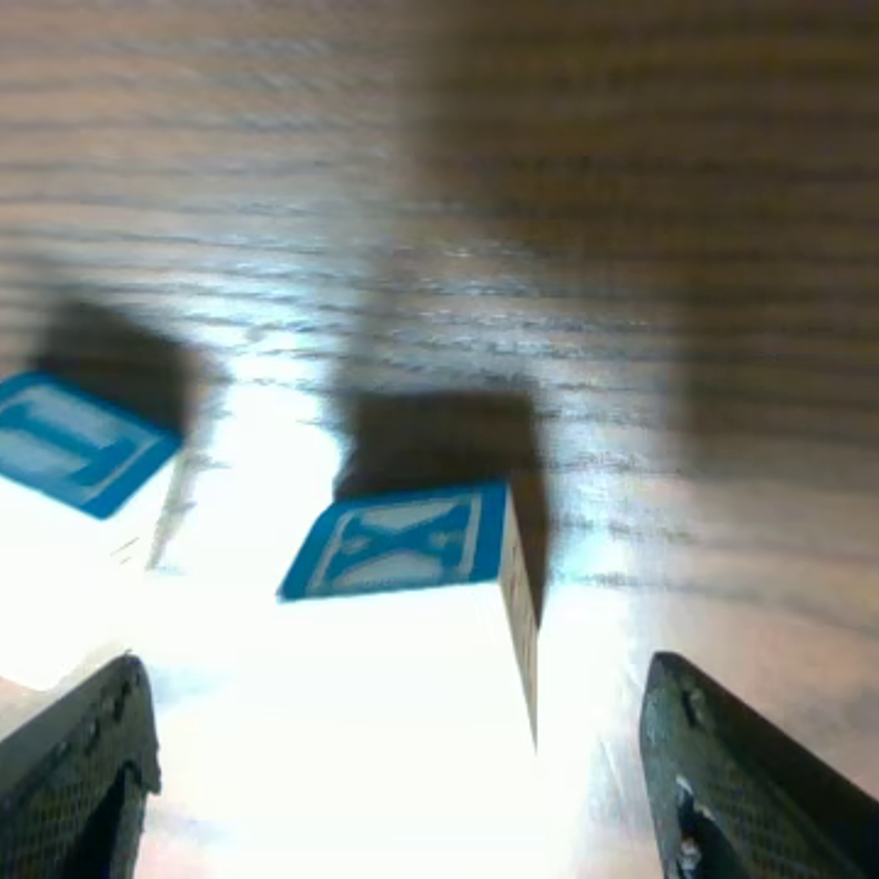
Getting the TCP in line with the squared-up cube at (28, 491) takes 5 centimeters left and 2 centimeters up.
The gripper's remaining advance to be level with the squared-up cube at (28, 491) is 2 centimeters.
